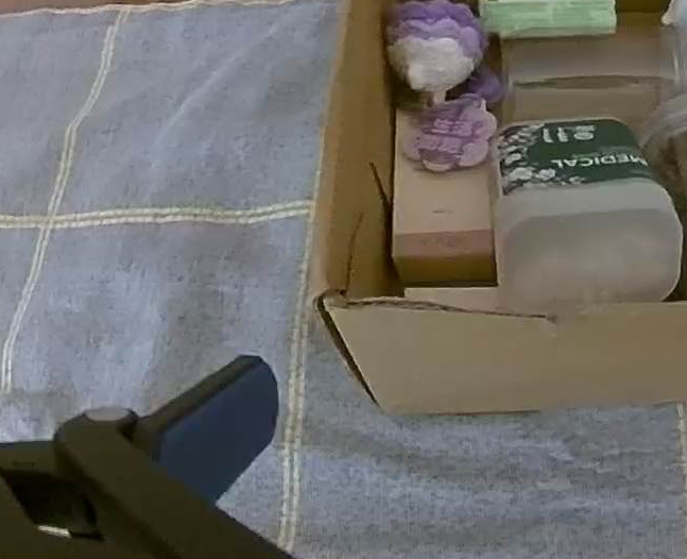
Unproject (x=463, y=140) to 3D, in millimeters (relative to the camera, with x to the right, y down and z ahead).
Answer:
(49, -58, 323)

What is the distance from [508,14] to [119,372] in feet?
0.770

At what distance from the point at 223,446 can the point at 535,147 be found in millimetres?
203

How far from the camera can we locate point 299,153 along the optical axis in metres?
0.368

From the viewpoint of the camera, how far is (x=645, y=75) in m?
0.308

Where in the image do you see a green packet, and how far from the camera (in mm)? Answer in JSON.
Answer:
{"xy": [546, 14], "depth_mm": 334}

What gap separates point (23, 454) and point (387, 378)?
181 millimetres

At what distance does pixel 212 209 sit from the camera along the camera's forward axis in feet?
1.194

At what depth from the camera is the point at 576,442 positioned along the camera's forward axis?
287 millimetres

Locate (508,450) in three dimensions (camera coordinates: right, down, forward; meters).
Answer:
(0.060, 0.066, 0.292)

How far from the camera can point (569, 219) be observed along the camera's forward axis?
25.6 cm

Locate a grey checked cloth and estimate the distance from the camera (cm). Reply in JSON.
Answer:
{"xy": [95, 144], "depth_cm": 40.1}

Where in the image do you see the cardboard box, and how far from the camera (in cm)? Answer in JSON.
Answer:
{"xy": [647, 345], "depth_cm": 22.1}

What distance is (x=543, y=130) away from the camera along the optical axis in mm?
303

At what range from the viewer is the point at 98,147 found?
1.309 ft

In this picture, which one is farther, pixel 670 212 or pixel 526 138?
pixel 526 138

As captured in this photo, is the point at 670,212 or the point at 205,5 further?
the point at 205,5

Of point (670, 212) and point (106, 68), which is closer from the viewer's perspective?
point (670, 212)

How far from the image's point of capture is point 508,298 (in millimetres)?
269

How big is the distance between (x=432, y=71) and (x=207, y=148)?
0.123m
